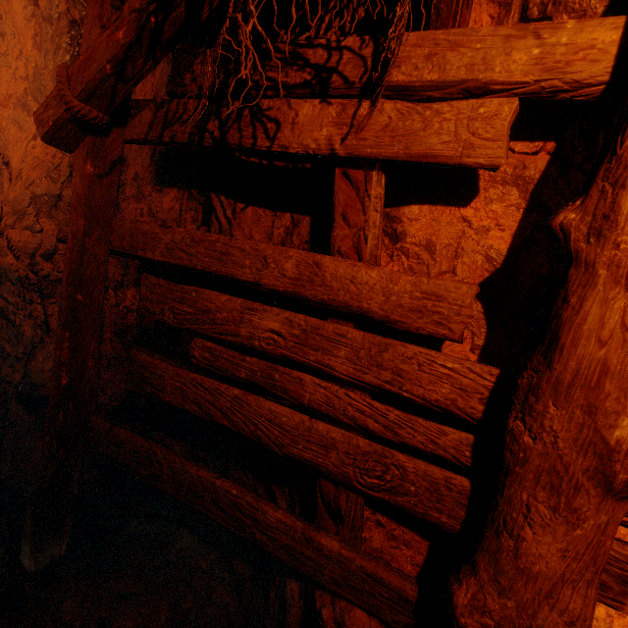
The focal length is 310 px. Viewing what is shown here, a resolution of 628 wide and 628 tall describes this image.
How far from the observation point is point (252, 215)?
2152mm

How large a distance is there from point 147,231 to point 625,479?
2.33m

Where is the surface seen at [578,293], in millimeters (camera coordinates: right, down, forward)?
(811, -62, 963)

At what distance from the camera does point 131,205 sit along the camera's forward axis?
2.49 m

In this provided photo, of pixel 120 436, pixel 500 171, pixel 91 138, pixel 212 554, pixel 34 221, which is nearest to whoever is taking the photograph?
pixel 500 171

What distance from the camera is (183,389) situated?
1830mm

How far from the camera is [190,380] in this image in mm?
1811

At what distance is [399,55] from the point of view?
52.7 inches

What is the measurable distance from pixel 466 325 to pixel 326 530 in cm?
124

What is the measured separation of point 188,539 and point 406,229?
9.17 feet

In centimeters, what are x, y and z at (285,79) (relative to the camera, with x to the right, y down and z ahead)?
(-14, -114, 153)

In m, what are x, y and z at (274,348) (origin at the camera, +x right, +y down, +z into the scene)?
(-0.20, 0.18, 1.61)

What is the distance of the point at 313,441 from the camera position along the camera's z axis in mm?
1542

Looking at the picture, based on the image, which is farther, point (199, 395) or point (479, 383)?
point (199, 395)

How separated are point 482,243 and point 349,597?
5.81ft

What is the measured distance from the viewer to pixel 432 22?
53.7 inches

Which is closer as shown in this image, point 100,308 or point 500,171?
point 500,171

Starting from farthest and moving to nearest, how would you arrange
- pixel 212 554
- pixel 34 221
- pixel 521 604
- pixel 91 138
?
pixel 34 221, pixel 212 554, pixel 91 138, pixel 521 604

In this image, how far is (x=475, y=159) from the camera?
1.25m

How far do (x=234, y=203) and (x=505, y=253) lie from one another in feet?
5.54

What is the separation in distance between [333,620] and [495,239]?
6.55 ft

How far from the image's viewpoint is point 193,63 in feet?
5.68

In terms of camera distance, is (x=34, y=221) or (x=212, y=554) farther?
(x=34, y=221)
